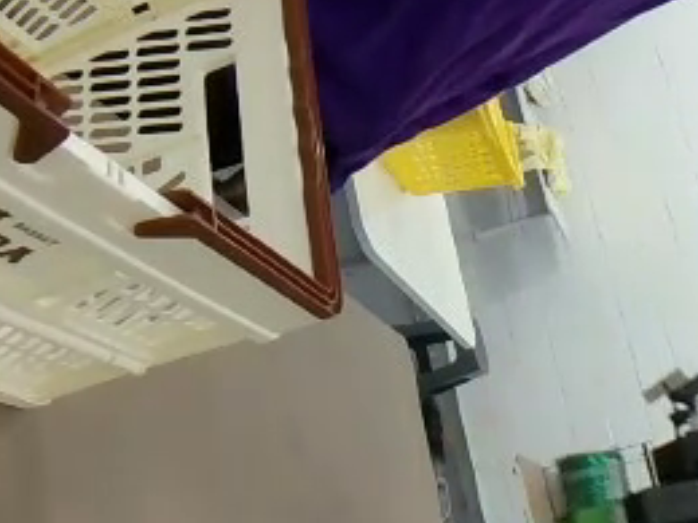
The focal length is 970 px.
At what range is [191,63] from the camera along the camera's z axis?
1.922 ft

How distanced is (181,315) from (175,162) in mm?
139

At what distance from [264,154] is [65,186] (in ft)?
0.710

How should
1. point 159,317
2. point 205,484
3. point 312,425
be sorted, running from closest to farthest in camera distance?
point 159,317 < point 205,484 < point 312,425

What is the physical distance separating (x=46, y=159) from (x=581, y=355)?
14.245 ft

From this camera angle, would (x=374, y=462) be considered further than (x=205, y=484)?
Yes

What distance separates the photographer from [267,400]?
2.827 feet

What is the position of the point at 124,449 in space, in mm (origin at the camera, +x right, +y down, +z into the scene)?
(-151, 120, 629)

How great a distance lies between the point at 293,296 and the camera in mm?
454

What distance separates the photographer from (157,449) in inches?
26.24

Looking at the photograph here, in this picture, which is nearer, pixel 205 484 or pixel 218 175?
pixel 218 175

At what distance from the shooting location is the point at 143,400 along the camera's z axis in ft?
2.207

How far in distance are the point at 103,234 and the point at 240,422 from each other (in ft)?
1.496

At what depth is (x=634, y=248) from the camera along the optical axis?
14.562ft

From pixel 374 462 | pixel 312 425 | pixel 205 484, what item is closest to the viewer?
pixel 205 484

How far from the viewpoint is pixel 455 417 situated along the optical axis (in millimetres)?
4635

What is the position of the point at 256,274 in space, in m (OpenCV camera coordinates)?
(-0.041, 0.005, 0.428)

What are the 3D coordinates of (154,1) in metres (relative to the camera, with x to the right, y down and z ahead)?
(-0.128, -0.168, 0.608)

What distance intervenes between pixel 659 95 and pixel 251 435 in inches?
163.76

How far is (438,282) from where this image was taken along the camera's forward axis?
164.0cm

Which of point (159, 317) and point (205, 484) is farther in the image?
point (205, 484)

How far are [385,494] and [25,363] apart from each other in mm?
665

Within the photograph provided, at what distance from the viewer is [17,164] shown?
310 millimetres
